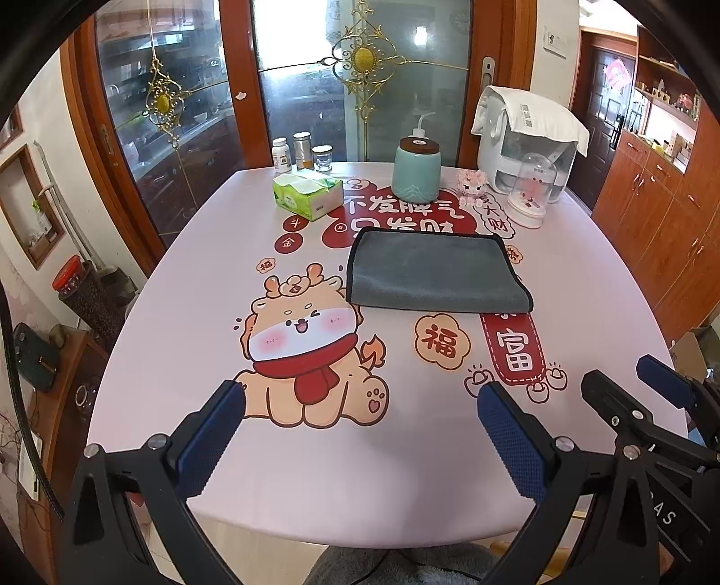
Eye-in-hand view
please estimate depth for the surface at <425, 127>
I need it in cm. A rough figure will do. ~71 cm
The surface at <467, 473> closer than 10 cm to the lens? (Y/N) N
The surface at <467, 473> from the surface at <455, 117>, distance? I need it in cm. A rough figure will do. ~88 cm
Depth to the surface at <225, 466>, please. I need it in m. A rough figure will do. ~0.27 m
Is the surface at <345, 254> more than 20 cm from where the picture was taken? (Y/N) Y
